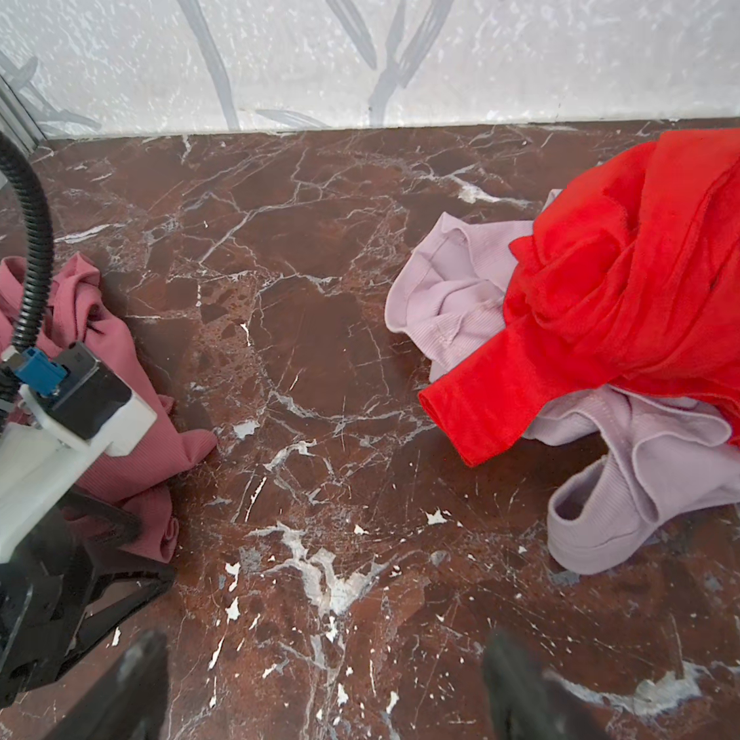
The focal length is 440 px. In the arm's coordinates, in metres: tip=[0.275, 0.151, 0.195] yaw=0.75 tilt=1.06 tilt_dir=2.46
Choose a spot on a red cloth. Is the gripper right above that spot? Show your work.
Red cloth: at (697, 257)
Spot straight below the gripper: (399, 681)
Offset right in the picture ≈ 0.172 m
Offset up in the picture ≈ 0.160 m
Picture right, in the arm's axes = (cos(yaw), sin(yaw)) = (cos(0.75), sin(0.75)) = (0.732, 0.682)
Picture up, in the arm's axes = (-sin(yaw), cos(yaw)) = (-0.682, 0.732)
Move = offset right × picture right + offset up × picture up = 0.172 × (0.732, 0.682) + 0.160 × (-0.682, 0.732) = (0.017, 0.234) m
Target = tip + move = (0.275, 0.151) + (0.017, 0.234) = (0.292, 0.385) m
Length of the move = √(0.017² + 0.234²) = 0.235 m
Lined up (within 0.02 m)? 0.235 ≥ 0.02, so no
